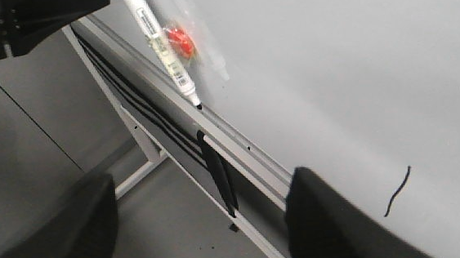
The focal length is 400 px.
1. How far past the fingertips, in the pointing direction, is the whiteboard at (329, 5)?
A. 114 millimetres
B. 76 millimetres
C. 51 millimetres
B
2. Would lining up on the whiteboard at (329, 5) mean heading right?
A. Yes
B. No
A
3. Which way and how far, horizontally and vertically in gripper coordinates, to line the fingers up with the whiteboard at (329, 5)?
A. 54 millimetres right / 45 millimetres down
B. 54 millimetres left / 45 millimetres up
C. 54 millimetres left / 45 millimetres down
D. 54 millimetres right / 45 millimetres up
D
